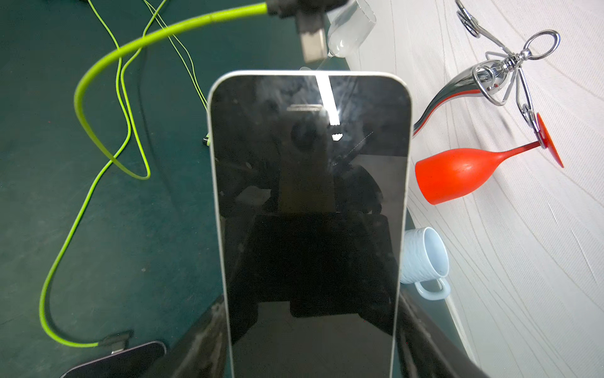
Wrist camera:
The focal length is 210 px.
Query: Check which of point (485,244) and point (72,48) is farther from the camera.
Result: Point (485,244).
